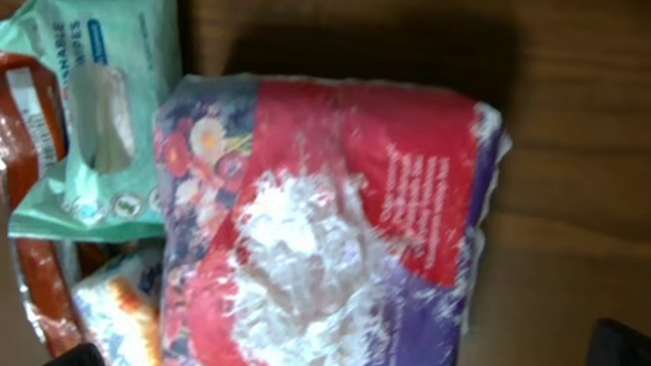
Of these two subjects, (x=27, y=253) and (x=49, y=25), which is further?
(x=27, y=253)

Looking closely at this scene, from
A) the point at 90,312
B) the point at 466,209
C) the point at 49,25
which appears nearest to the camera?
the point at 466,209

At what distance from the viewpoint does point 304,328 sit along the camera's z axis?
0.544 feet

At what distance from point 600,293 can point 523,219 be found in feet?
0.162

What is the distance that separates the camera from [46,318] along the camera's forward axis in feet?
0.743

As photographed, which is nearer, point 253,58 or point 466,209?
point 466,209

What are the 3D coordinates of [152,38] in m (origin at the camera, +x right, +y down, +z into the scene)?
(-0.069, -0.057, 0.192)

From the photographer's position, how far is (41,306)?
0.225 meters

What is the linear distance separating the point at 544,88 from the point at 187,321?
0.168 meters

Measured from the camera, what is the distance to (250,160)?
0.162 m

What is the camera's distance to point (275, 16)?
0.679 ft

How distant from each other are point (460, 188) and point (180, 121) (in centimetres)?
9.8

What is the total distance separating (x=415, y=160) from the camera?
0.153 metres

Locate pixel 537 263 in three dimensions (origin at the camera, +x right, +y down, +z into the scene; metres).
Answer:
(0.096, 0.037, 0.212)

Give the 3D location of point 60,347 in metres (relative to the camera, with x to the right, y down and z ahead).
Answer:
(-0.130, 0.081, 0.232)

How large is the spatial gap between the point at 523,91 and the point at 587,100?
2.5cm

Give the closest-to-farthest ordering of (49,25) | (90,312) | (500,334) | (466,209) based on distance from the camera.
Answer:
(466,209) → (49,25) → (90,312) → (500,334)

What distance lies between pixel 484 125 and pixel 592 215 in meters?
0.089

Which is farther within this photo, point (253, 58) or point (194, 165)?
point (253, 58)

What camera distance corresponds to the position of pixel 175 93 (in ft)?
0.564

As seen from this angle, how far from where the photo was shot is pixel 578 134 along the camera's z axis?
19.6 centimetres

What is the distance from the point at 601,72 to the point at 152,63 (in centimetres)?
18.0

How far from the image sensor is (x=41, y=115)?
22.0cm
